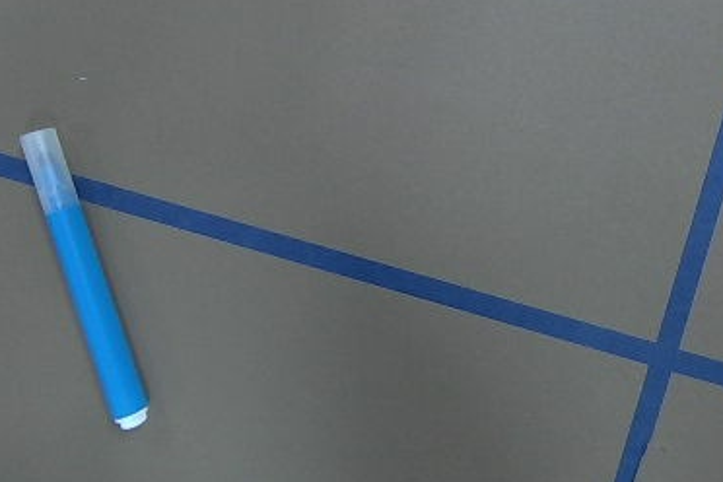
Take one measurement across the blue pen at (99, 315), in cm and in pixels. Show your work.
True size ≈ 13.3 cm
Edge pixels: (37, 131), (136, 426)
Size in pixels = √((136 - 37)² + (426 - 131)²) = 311 px
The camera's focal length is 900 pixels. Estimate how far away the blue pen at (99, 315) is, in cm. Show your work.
Depth = focal length × true size / size in pixels = 900 × 13.3 / 311 = 38.5 cm
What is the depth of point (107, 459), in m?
0.395
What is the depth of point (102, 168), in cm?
39.5
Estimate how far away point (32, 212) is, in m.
0.396
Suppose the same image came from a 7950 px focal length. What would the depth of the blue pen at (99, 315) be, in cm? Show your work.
Depth = focal length × true size / size in pixels = 7950 × 13.3 / 311 = 340.0 cm
